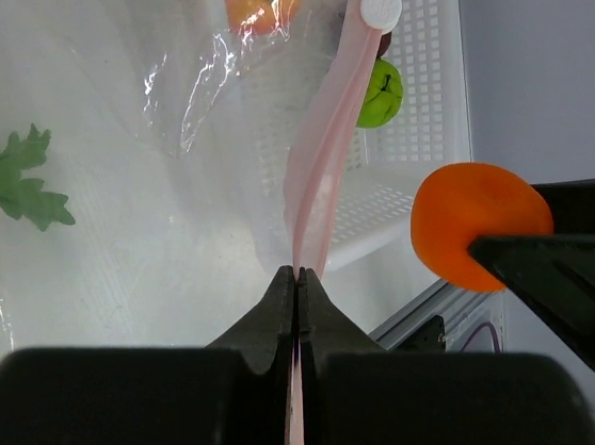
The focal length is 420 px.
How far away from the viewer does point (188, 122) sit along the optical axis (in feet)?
1.167

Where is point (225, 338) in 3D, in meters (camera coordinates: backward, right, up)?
(-0.085, -0.015, -0.024)

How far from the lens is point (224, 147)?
1.246 ft

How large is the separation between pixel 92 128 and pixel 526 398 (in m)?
0.340

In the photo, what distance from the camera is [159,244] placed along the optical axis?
1.172 feet

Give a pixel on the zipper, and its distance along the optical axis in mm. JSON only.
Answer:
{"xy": [330, 167], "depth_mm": 152}

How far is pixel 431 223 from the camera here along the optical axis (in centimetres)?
22.4

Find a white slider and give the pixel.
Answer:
(380, 7)

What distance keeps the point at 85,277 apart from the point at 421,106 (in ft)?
1.178

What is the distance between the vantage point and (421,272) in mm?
607

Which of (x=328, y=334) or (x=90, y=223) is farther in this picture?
(x=90, y=223)

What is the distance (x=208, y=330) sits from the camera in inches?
15.73

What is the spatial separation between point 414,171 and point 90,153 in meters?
0.318

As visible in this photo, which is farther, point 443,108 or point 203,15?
point 443,108

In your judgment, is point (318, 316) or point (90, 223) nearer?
point (318, 316)

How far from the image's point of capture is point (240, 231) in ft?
1.328

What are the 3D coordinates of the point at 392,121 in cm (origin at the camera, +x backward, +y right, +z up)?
(-46.1, 10.6, 11.2)

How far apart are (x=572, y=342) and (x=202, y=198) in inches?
11.55

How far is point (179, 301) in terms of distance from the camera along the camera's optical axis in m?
0.376
